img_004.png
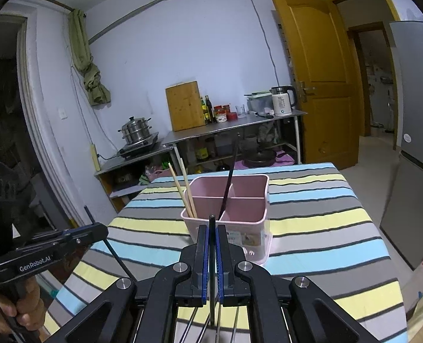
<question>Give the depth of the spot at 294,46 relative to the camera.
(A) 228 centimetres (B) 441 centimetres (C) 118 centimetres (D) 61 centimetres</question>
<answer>(C)</answer>
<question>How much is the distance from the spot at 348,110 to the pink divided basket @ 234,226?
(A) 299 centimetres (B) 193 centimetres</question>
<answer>(B)</answer>
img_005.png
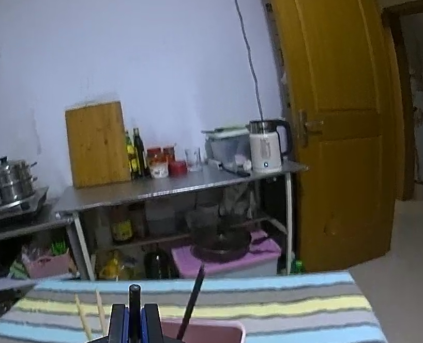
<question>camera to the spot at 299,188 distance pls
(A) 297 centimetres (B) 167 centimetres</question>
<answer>(B)</answer>
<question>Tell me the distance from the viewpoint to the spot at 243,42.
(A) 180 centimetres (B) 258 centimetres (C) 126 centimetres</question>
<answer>(A)</answer>
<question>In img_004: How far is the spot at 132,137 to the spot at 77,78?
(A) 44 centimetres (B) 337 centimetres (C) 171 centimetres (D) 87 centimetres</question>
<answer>(D)</answer>
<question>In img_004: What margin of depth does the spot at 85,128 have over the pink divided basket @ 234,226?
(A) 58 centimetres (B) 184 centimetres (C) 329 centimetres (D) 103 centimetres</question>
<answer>(D)</answer>
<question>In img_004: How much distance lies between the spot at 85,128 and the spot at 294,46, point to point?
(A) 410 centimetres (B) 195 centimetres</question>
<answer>(B)</answer>
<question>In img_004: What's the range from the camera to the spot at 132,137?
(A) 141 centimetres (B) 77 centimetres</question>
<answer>(A)</answer>
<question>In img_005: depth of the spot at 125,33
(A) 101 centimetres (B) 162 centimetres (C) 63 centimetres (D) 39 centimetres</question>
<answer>(B)</answer>
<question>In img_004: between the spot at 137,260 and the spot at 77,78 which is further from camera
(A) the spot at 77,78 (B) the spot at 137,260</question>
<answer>(A)</answer>
